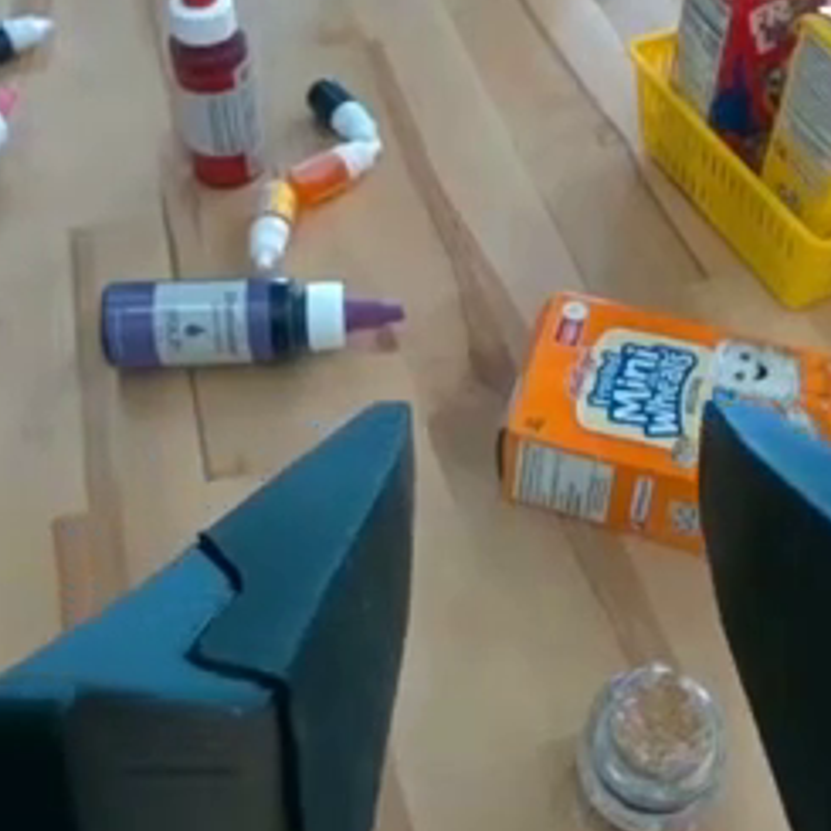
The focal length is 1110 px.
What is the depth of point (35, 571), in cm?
39.2
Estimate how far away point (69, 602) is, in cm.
38.5
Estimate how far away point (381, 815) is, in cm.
33.9
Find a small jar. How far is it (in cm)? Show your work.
Position in the image: (649, 751)
Edge pixels: (608, 825), (693, 683)
Size in the image = √((693 − 608)² + (825 − 683)²) = 165 px
Real size ≈ 4.8 cm
Distance = focal length × real size ÷ size in the image = 1110 × 4.8 ÷ 165 = 32.3 cm
